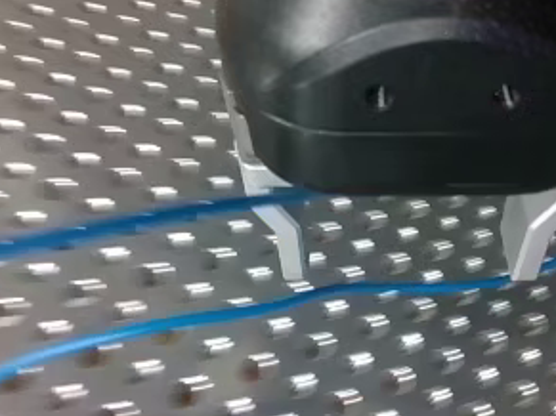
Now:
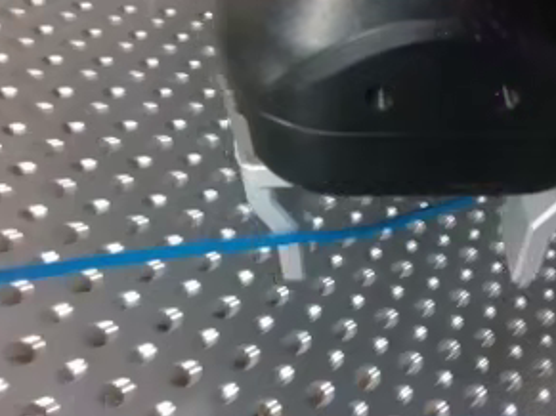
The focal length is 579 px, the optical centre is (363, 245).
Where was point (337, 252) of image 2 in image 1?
hidden
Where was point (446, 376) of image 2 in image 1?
out of view
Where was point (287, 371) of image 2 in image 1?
[486, 209]
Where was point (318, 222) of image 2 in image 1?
hidden
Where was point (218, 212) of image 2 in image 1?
hidden
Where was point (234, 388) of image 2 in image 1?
[449, 220]
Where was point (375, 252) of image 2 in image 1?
hidden
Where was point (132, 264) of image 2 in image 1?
hidden
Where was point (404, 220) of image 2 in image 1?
hidden
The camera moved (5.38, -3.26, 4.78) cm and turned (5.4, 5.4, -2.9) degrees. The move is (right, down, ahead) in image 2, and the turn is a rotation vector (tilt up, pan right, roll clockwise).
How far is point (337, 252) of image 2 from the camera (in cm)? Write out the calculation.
In image 1: hidden, so can't triangulate
Estimated depth ≈ 23.9 cm
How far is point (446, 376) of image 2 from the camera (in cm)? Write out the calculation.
In image 1: out of view, so can't triangulate
Estimated depth ≈ 22.3 cm
